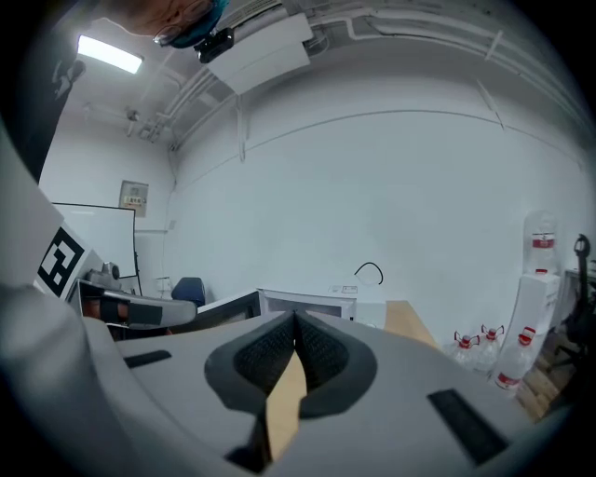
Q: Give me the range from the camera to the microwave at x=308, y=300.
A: Around 40.5 centimeters
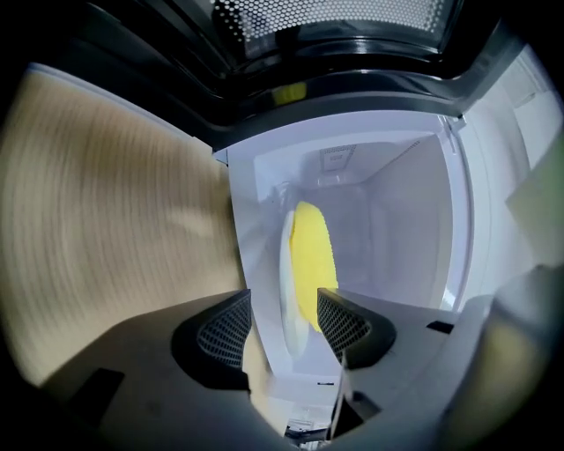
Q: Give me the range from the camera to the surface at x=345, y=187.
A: Around 30.8 centimeters
